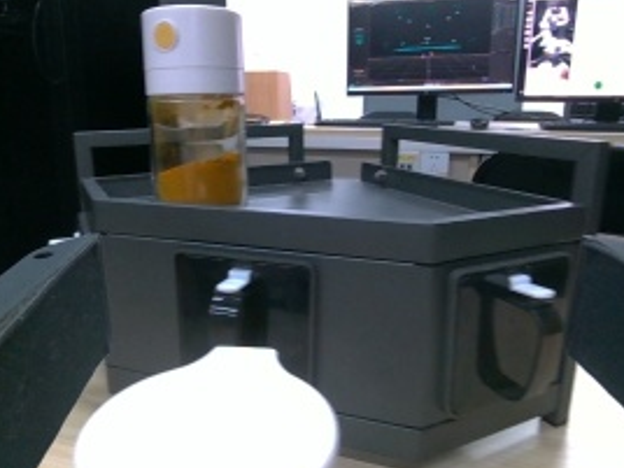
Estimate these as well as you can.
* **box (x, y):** (380,294)
